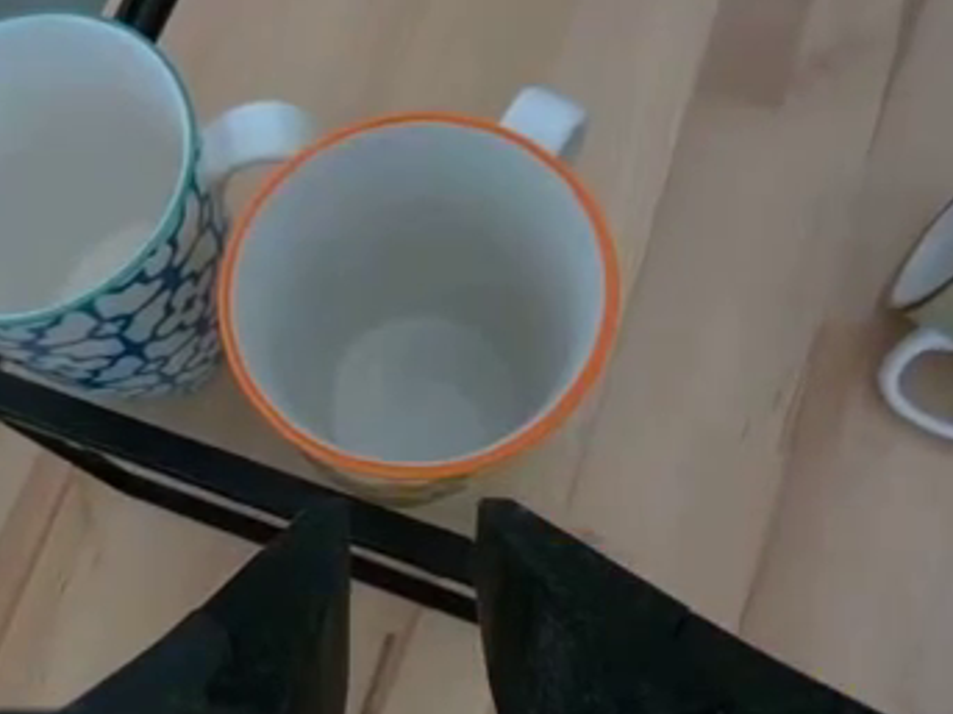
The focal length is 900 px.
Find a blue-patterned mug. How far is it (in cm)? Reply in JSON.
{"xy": [45, 173], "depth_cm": 23.1}
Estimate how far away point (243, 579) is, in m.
0.082
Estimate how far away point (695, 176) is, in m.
0.462
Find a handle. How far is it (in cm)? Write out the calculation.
Position in the image: (545, 115)
Edges: (514, 100), (582, 139)
Size in the image = √((582 - 514)² + (139 - 100)²) = 78 px
Actual size ≈ 1.9 cm
Distance from the camera = focal length · actual size / size in the image = 900 · 1.9 / 78 = 21.9 cm
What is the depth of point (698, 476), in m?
0.422
